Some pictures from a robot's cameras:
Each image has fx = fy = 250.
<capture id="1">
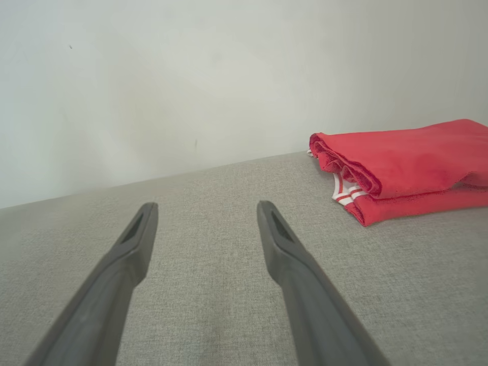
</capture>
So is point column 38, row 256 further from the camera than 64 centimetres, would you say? No.
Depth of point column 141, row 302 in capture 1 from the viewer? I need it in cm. 18.8
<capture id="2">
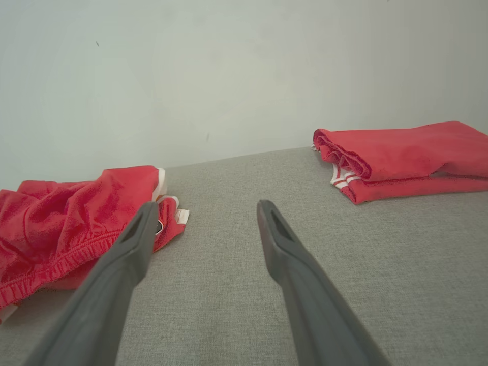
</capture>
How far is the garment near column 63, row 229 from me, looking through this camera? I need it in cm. 18.2
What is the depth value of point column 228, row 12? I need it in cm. 48.6
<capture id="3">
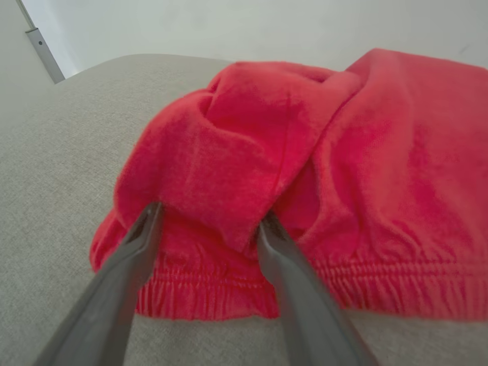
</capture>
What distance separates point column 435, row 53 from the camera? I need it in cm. 38.6
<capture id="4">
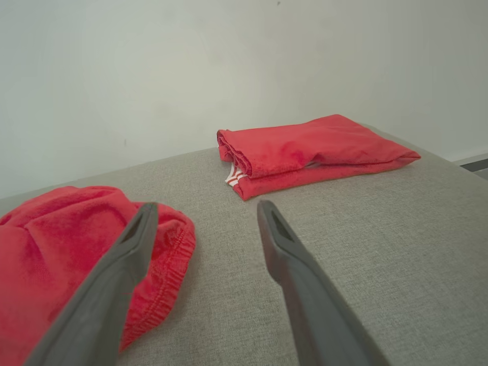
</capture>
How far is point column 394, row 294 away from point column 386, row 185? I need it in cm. 13.9
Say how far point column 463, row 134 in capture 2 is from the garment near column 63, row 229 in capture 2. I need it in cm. 46.2
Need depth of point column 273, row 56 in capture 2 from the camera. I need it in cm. 51.9
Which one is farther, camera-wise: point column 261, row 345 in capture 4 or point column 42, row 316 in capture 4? point column 261, row 345 in capture 4
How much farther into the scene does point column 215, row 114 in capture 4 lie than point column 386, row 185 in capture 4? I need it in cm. 28.5
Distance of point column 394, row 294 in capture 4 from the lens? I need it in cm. 17.3
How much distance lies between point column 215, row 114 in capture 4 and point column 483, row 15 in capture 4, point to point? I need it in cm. 63.5
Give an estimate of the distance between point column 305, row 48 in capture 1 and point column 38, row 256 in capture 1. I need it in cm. 52.2
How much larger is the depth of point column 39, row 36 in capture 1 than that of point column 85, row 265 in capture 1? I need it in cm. 20.8
